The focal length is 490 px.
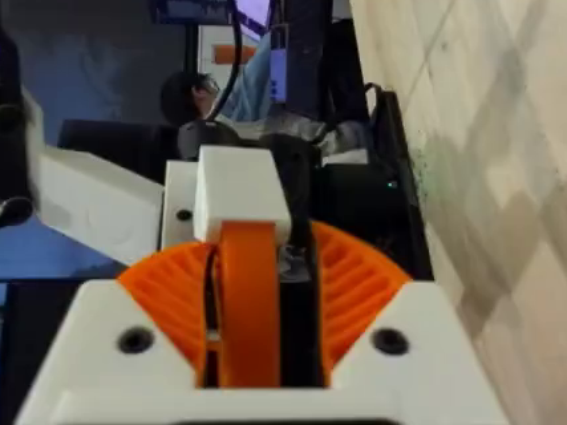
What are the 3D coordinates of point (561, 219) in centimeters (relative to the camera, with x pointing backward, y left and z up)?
(-25.3, -13.9, -0.4)

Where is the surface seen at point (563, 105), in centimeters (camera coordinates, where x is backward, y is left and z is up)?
(-25.0, -13.9, 5.4)

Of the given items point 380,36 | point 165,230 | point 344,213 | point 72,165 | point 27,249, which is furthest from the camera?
point 27,249

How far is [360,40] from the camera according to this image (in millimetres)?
573

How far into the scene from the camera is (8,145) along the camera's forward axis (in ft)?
0.86

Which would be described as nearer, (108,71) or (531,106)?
(531,106)

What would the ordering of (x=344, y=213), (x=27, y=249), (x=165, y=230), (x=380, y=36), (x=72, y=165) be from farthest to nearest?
(x=27, y=249) > (x=380, y=36) > (x=344, y=213) > (x=72, y=165) > (x=165, y=230)

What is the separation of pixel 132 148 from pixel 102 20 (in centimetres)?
226.8

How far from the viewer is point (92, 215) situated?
10.97 inches

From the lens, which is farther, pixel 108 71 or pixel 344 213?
pixel 108 71

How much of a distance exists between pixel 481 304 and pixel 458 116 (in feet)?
0.43

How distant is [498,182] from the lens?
306 mm

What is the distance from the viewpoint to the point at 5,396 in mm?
1305

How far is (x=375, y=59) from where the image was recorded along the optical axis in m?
0.53

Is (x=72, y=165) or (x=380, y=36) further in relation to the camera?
(x=380, y=36)

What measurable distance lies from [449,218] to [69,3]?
2408mm

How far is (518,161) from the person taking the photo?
285 mm

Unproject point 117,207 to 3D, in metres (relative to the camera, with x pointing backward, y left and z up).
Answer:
(-0.270, 0.094, 0.003)

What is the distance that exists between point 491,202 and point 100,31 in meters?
2.36

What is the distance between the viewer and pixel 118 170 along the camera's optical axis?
27.9cm

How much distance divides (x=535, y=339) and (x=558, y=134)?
11.0 centimetres

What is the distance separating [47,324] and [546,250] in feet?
4.80

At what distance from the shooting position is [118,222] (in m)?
0.27
